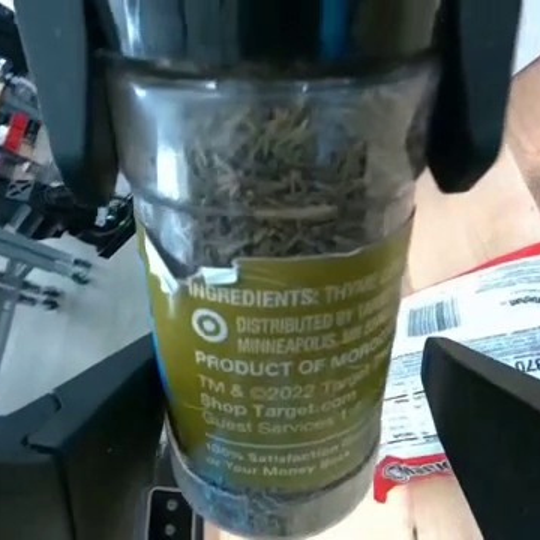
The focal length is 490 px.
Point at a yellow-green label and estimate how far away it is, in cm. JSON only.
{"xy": [275, 339], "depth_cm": 6.6}
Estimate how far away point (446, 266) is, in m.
0.316
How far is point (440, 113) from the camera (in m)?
0.061
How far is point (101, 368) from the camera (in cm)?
8.4
